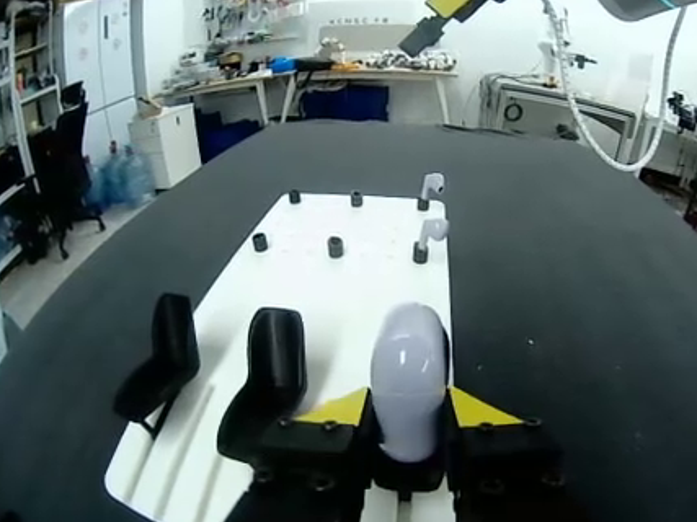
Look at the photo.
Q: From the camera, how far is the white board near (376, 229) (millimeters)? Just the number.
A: 279
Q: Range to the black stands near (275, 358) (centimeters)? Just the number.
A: 14.1
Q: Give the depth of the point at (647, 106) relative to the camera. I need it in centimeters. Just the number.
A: 192.0
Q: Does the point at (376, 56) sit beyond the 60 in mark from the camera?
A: Yep.
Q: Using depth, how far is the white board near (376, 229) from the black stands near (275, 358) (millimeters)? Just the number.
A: 162
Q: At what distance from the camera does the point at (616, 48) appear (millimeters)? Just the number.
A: 1865
